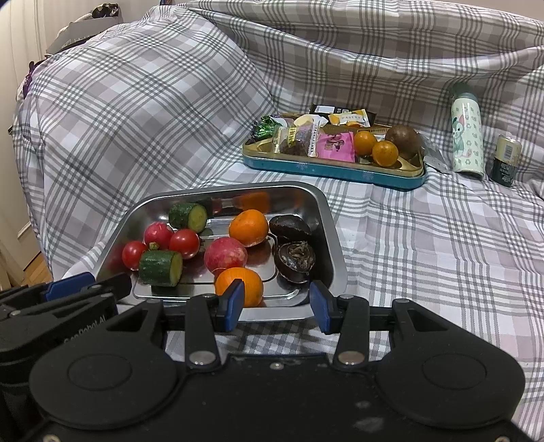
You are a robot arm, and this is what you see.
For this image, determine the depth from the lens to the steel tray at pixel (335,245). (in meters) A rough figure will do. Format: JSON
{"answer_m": 0.22}
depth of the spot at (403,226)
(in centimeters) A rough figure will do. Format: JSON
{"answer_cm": 28}
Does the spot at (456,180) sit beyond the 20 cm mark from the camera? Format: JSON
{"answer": true}
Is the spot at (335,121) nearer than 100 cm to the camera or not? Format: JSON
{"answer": true}
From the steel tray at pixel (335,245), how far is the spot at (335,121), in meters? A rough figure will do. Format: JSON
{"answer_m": 0.32}
